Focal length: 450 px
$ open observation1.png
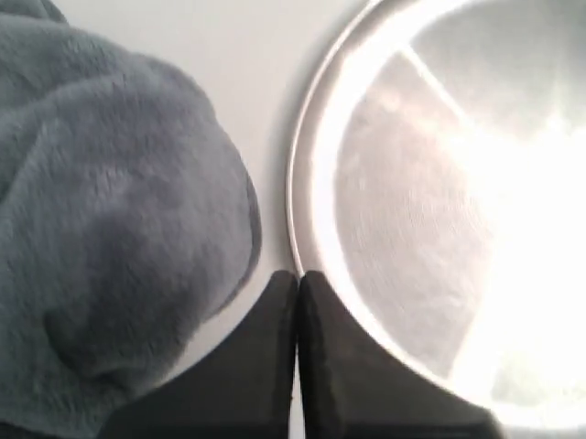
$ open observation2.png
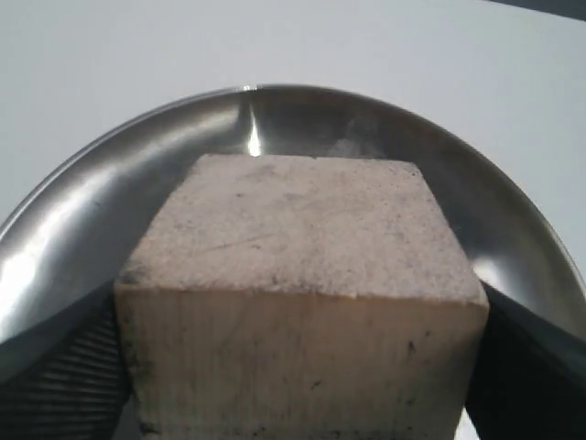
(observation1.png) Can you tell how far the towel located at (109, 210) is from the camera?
164 millimeters.

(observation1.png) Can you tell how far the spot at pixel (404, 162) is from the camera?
245 millimeters.

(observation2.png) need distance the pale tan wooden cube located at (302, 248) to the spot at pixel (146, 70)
209 millimeters.

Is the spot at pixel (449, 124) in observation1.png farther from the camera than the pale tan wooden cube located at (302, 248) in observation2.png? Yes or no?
Yes.

